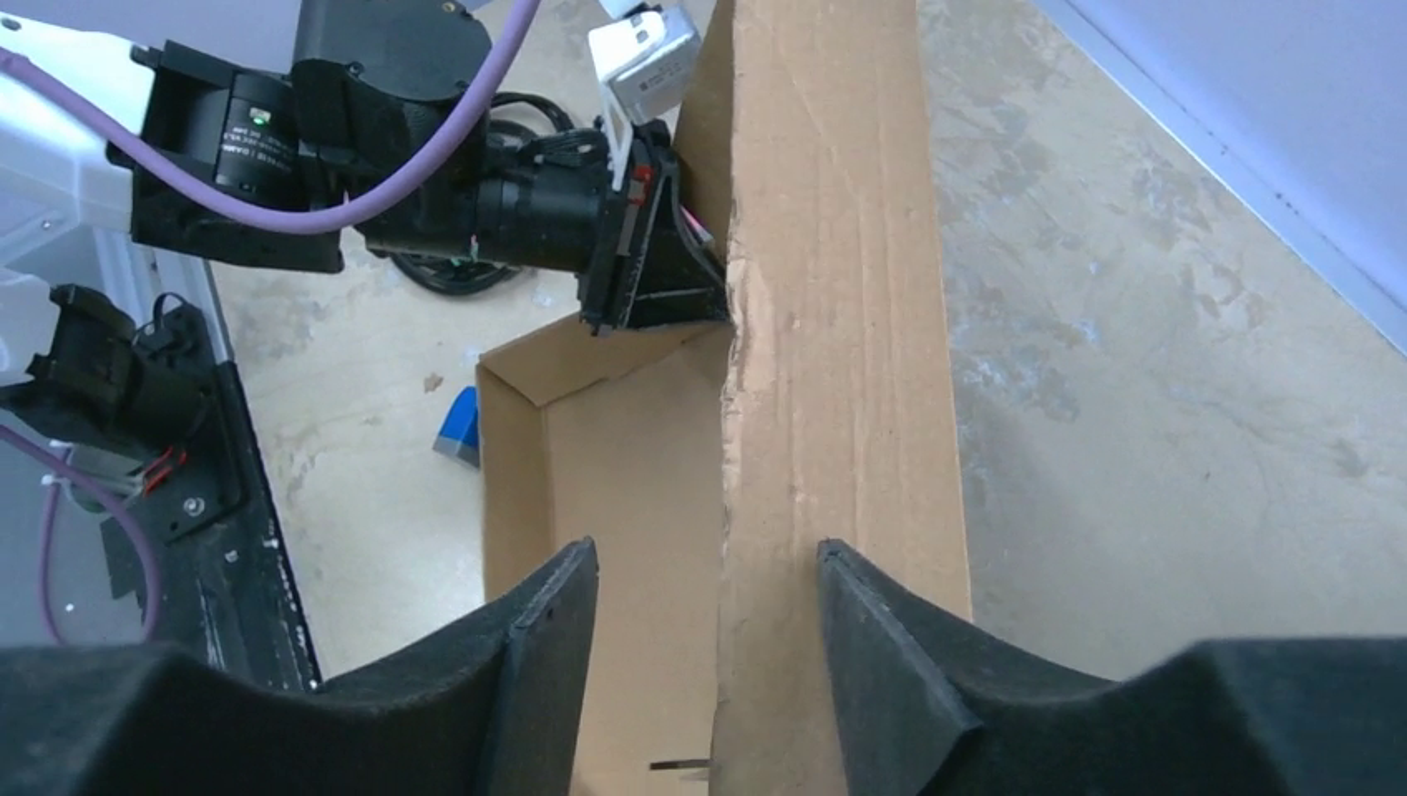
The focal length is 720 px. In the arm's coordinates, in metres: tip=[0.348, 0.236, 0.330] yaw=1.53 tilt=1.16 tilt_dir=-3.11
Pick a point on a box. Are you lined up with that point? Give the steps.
Box: at (705, 446)
Where the gripper would land if lowered straight down: (711, 538)
Error right in the image: about -0.050 m
Error up in the image: about 0.104 m
Image right, in the arm's axes = (cos(yaw), sin(yaw)) = (cos(1.53), sin(1.53)) = (0.041, 0.999)
Image up, in the arm's axes = (-sin(yaw), cos(yaw)) = (-0.999, 0.041)
Move = error right * image right + error up * image up = -0.050 * (0.041, 0.999) + 0.104 * (-0.999, 0.041) = (-0.106, -0.046) m
Goal = tip + move = (0.348, 0.236) + (-0.106, -0.046) = (0.242, 0.190) m
Distance to move = sqrt((-0.106)^2 + (-0.046)^2) = 0.116 m
Lined up (within 0.02 m)? 0.116 >= 0.02, so no
